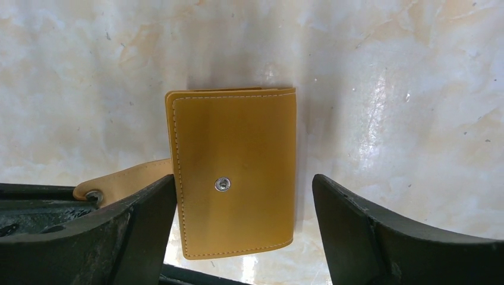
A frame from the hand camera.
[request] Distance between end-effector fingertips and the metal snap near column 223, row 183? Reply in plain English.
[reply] Distance from the claw tips to the metal snap near column 223, row 183 is estimated at 14 mm.
